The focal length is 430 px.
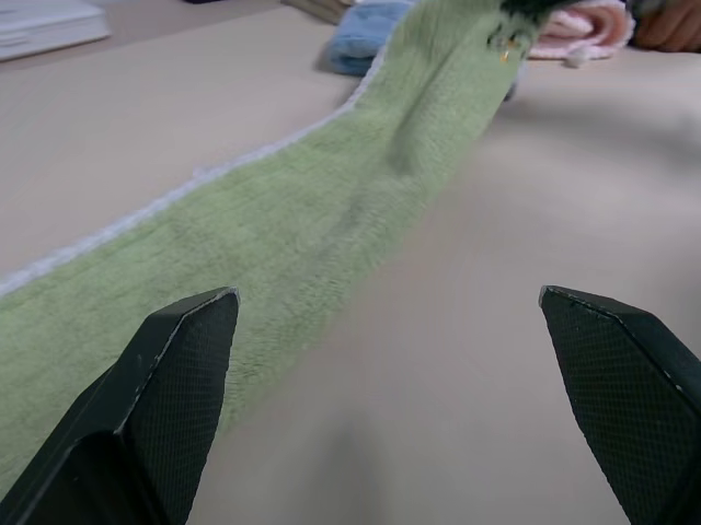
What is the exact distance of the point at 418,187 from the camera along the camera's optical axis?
231mm

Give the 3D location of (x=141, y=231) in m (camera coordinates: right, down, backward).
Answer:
(-0.098, -0.015, -0.202)

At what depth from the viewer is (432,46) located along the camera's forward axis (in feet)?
0.903

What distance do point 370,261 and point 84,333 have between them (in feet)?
0.374

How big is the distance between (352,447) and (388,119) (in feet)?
0.709

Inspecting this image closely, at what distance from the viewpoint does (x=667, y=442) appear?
2.40 inches

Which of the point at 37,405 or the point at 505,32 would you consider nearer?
the point at 37,405

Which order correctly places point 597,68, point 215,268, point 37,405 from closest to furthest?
1. point 37,405
2. point 215,268
3. point 597,68

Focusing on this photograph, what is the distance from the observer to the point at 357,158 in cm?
25.6

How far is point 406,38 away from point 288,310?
8.35 inches

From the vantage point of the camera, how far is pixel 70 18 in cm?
42.6

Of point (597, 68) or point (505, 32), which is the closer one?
point (505, 32)

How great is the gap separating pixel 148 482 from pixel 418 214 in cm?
18.2

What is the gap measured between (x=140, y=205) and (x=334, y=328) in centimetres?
12.9

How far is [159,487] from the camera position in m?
0.061

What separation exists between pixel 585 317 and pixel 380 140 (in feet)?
0.684

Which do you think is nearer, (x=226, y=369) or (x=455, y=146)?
(x=226, y=369)

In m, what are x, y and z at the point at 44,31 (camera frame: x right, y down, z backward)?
(-0.293, -0.224, -0.410)

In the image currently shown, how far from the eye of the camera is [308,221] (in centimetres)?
21.0

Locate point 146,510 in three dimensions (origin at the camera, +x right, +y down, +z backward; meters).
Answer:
(-0.029, 0.035, -0.060)

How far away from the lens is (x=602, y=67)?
429 mm

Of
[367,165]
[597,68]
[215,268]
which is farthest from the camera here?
[597,68]

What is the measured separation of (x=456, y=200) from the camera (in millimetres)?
231
